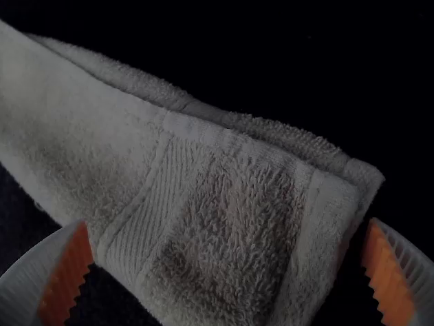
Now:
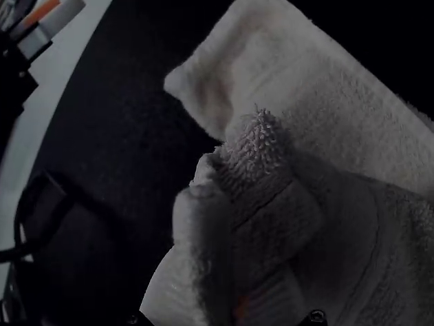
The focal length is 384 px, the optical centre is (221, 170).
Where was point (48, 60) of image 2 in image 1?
out of view
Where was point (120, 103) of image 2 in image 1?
out of view
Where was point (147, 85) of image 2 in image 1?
out of view
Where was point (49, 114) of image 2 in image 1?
out of view
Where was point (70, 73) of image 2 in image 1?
out of view
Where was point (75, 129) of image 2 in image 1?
out of view
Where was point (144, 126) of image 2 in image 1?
out of view
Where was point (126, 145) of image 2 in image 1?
out of view
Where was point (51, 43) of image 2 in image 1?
out of view
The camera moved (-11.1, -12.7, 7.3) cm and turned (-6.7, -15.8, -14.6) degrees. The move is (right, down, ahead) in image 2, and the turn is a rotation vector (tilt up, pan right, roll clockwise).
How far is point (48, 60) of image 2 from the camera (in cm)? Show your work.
Match in image 1: out of view, so can't triangulate
Estimated depth ≈ 62.4 cm
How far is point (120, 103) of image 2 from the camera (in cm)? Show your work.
Match in image 1: out of view, so can't triangulate
Estimated depth ≈ 37.6 cm
